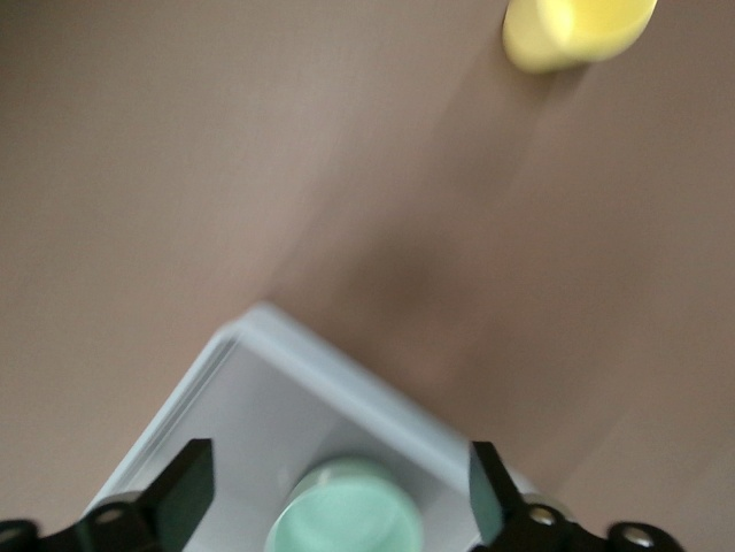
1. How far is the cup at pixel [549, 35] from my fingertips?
26.0 cm
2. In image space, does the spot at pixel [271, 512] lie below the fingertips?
yes
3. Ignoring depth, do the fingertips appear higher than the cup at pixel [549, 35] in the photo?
no
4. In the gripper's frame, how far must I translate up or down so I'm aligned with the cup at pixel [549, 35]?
up 20.0 cm
